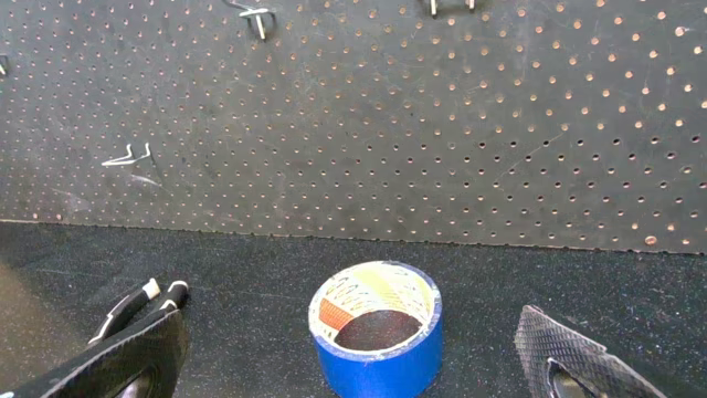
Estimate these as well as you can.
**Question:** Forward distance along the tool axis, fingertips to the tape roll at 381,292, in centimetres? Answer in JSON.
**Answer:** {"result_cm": 13.3}

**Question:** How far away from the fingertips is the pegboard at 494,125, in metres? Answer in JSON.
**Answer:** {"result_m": 0.259}

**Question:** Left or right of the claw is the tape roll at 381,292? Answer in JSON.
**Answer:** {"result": "right"}

